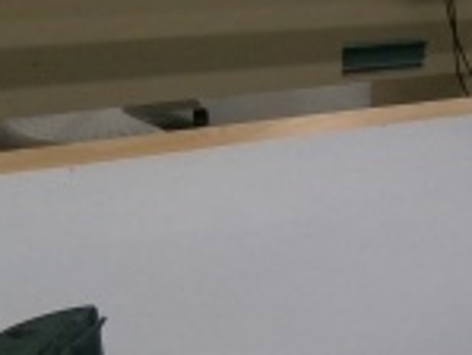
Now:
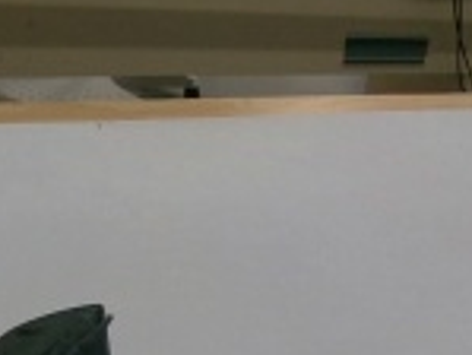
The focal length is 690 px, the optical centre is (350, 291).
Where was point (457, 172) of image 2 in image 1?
[427, 187]
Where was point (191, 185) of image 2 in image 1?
[165, 224]
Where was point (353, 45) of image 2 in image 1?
[350, 55]
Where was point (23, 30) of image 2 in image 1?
[28, 71]
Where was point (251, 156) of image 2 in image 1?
[225, 190]
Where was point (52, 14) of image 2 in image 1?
[54, 53]
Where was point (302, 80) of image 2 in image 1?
[304, 94]
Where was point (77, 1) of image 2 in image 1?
[77, 39]
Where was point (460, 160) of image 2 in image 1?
[431, 173]
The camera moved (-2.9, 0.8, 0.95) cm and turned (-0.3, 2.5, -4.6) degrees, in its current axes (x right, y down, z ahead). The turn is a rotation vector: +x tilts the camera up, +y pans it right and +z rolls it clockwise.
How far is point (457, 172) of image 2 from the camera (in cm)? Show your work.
Same point in image 1: (427, 187)
Lens distortion: small
Corrected for the turn = (427, 187) rotated by (0.3, -2.5, 4.6) degrees = (405, 189)
Shift in x = 405 - 457 = -52 px
Pixels from centre = 405 - 350 = 55 px
Depth = (focal length * move right - pixels from centre * move ahead) / shift = (690 * (-2.9) - 55 * 0.95) / (-52) = (-2001 - 52.25) / (-52) = -2053.25 / (-52) = 39.5 cm
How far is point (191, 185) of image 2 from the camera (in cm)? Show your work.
Same point in image 1: (165, 224)
Lens distortion: small
Corrected for the turn = (165, 224) rotated by (0.3, -2.5, 4.6) degrees = (138, 203)
Shift in x = 138 - 191 = -53 px
Pixels from centre = 138 - 350 = -212 px
Depth = (focal length * move right - pixels from centre * move ahead) / shift = (690 * (-2.9) - (-212) * 0.95) / (-53) = (-2001 - (-201.4)) / (-53) = -1799.6 / (-53) = 34.0 cm
